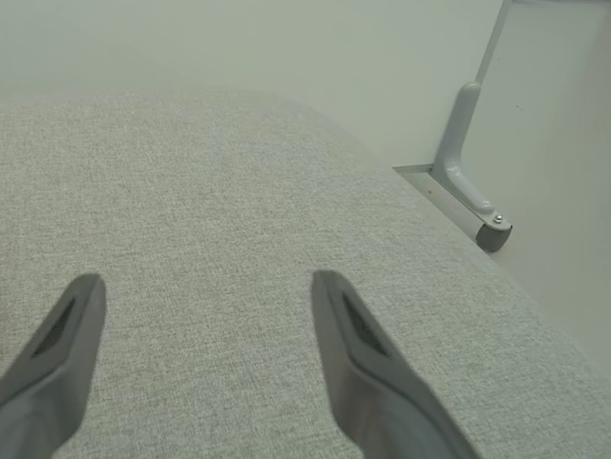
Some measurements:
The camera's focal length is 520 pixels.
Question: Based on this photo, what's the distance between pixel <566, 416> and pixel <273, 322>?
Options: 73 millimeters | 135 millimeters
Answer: 135 millimeters

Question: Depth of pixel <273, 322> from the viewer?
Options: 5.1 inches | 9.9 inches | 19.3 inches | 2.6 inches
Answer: 9.9 inches

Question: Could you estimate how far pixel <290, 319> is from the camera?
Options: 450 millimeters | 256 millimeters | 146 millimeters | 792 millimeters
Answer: 256 millimeters

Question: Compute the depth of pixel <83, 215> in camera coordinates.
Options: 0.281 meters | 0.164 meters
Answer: 0.281 meters

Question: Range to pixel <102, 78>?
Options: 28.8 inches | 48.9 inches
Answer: 28.8 inches

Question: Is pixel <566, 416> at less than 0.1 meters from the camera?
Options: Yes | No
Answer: No

